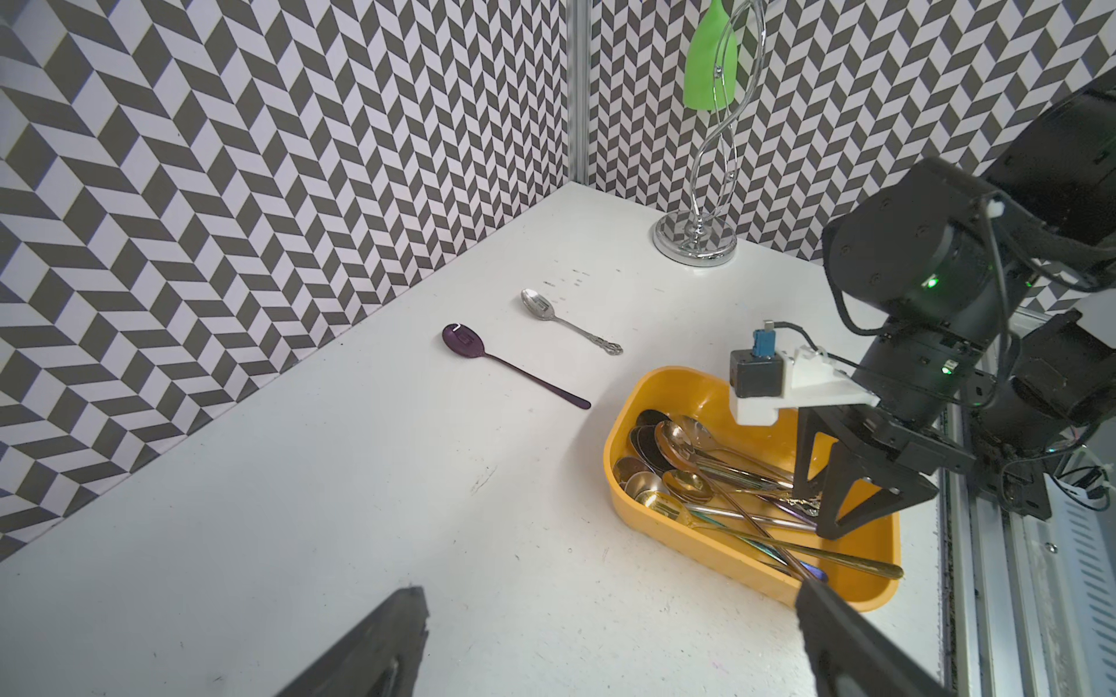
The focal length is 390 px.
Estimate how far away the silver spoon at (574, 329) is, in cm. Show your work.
Actual size ≈ 15.8 cm
Endpoints: (521, 295), (614, 355)
Size in pixels = sqrt((614 - 521)^2 + (355 - 295)^2) = 111 px
Distance = focal length * actual size / size in pixels = 390 * 15.8 / 111 = 55.5 cm
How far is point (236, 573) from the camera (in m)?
0.33
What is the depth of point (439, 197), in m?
0.59
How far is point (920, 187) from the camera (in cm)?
19.7
